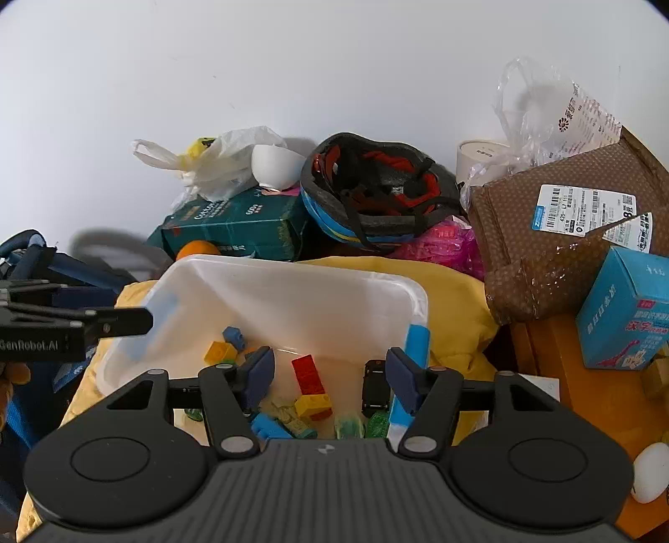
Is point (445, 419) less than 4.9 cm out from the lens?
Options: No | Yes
No
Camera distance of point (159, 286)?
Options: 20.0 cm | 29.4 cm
29.4 cm
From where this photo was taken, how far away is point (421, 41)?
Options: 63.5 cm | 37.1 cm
37.1 cm
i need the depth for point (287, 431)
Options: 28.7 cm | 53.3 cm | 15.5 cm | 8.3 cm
28.7 cm
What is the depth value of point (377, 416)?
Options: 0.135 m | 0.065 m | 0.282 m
0.282 m
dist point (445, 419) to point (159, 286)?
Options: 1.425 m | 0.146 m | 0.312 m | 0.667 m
0.312 m
